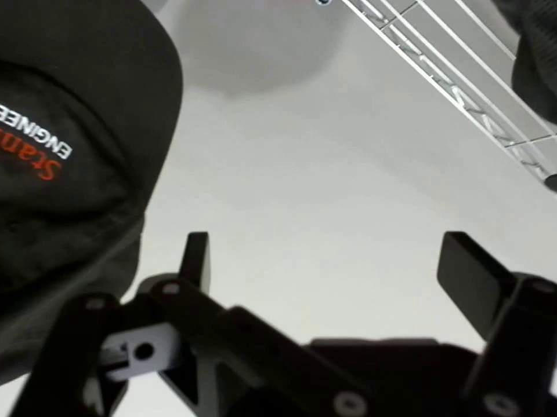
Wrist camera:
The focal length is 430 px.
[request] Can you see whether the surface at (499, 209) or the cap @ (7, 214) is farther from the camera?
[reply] The surface at (499, 209), it's more distant.
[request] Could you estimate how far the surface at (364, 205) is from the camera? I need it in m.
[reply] 0.814 meters or so.
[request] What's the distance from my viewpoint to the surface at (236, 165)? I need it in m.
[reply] That's 0.749 meters.
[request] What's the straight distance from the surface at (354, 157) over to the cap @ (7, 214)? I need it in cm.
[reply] Straight line: 67.3 centimeters.
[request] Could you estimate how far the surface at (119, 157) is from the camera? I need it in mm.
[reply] 248 millimeters, roughly.
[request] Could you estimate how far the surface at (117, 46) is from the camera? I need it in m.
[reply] 0.243 meters.
